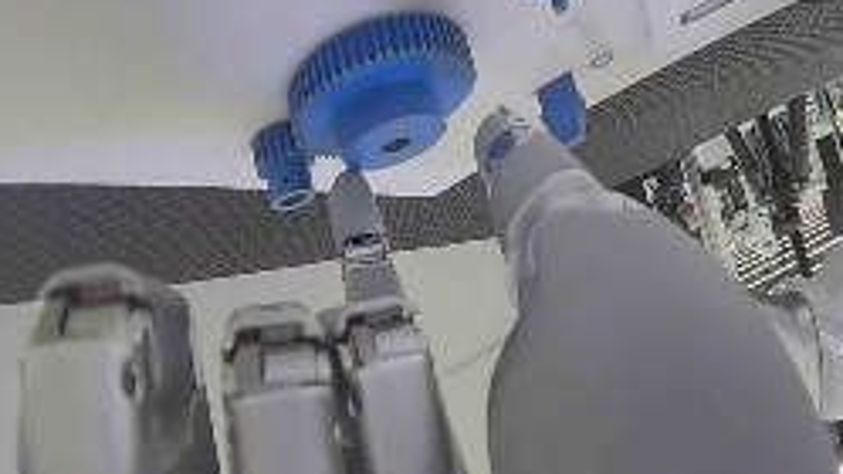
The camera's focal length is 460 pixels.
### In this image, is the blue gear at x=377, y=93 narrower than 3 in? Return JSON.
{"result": true}

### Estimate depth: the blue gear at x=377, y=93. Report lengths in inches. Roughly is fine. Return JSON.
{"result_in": 5}

